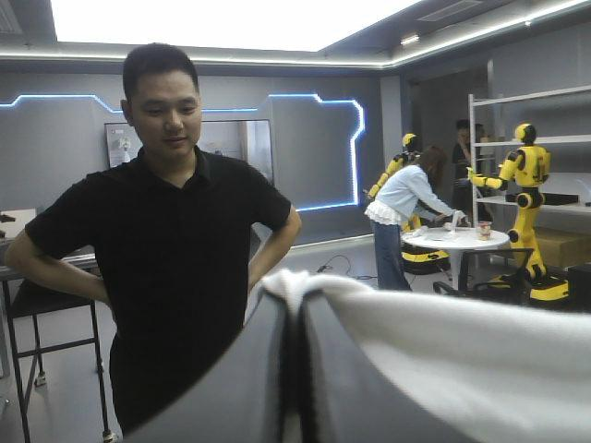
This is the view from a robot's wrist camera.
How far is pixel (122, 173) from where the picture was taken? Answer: 0.907 m.
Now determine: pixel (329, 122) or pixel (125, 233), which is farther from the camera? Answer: Pixel (329, 122).
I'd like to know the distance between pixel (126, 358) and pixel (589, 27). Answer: 4.616 m.
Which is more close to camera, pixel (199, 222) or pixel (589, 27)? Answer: Pixel (199, 222).
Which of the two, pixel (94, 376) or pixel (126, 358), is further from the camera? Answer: Pixel (94, 376).
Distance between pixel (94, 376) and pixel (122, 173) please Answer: 2.955 m.
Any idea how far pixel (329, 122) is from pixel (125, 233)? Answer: 4.979 m.
